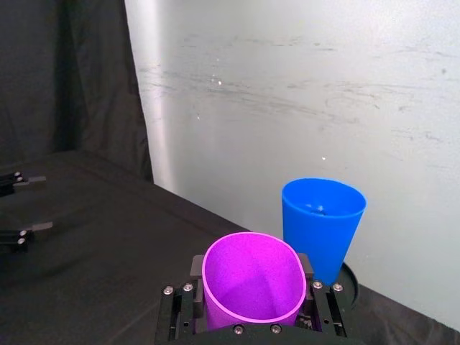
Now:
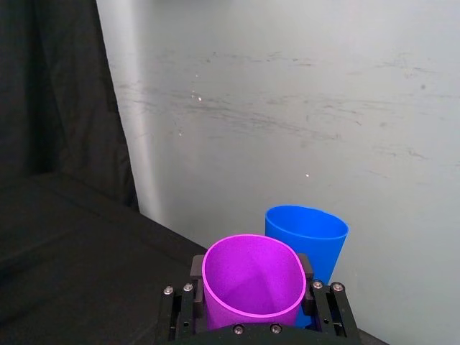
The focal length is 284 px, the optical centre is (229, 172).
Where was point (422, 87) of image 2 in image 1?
[443, 71]
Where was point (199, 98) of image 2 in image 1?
[219, 82]
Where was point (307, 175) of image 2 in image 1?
[323, 158]
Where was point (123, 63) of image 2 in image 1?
[145, 47]
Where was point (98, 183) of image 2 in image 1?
[118, 163]
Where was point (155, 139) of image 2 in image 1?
[173, 122]
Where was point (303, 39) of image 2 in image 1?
[326, 23]
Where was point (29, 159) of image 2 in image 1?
[55, 136]
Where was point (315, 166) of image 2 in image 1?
[332, 149]
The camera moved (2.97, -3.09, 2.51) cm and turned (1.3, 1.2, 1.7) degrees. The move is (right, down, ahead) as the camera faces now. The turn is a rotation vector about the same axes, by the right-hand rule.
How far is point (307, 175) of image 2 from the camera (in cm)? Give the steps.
In image 1: (323, 158)
Lens distortion: small
With the camera's turn undone = (323, 158) rotated by (-1.3, -1.2, -1.7) degrees = (316, 162)
Disparity in y = 162 - 175 = -13 px
Pixels from centre = 162 - 172 = -10 px
Depth = (focal length · move down - pixels from centre · move ahead) / disparity = (284 · (-3.09) - (-10) · 2.51) / (-13) = (-877.56 - (-25.1)) / (-13) = -852.46 / (-13) = 65.6 cm
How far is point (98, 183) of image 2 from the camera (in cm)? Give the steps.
In image 1: (118, 163)
Lens distortion: small
With the camera's turn undone = (118, 163) rotated by (-1.3, -1.2, -1.7) degrees = (111, 173)
Disparity in x = 111 - 98 = 13 px
Pixels from centre = 111 - 229 = -118 px
Depth = (focal length · move right - pixels from centre · move ahead) / disparity = (284 · 2.97 - (-118) · 2.51) / 13 = (843.48 - (-296.18)) / 13 = 1139.66 / 13 = 87.7 cm
